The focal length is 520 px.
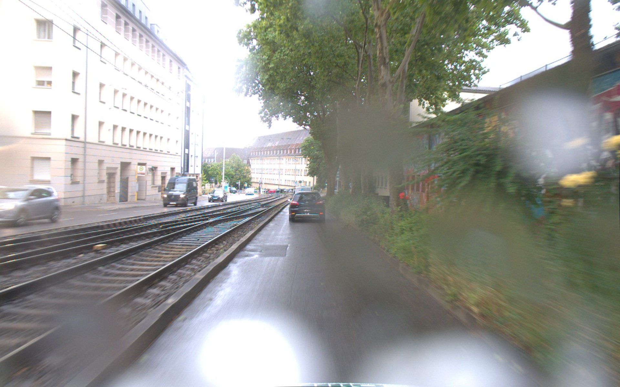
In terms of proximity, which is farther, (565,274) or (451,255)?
(451,255)

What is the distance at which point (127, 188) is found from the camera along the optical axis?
4853cm

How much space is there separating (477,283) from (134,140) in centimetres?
4748

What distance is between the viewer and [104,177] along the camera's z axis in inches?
1667

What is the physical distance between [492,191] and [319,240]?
301 inches

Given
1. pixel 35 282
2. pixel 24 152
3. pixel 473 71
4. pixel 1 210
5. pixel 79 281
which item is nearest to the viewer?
pixel 35 282

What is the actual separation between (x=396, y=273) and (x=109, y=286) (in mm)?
4831

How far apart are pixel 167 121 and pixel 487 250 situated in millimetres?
58526

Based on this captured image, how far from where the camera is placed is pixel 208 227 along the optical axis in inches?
831

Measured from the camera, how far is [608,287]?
3905 millimetres

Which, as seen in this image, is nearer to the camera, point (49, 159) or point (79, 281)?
point (79, 281)

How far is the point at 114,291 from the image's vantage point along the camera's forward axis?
704 cm

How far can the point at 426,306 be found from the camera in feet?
22.6

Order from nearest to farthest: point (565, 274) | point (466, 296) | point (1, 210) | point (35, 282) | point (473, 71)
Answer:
point (565, 274)
point (466, 296)
point (35, 282)
point (1, 210)
point (473, 71)

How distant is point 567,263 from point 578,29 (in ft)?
11.2

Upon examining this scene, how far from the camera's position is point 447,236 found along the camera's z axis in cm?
820

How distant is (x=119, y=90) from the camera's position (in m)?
45.2

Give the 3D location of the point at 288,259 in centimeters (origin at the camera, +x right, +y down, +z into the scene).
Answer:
(-57, 139, 1104)

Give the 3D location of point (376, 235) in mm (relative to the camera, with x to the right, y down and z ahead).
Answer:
(1727, 1209, 14608)

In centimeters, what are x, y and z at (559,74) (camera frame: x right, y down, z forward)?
(682, -310, 1457)

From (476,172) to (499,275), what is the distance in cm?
341

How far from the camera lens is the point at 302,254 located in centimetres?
1186

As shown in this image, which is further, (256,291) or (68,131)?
(68,131)
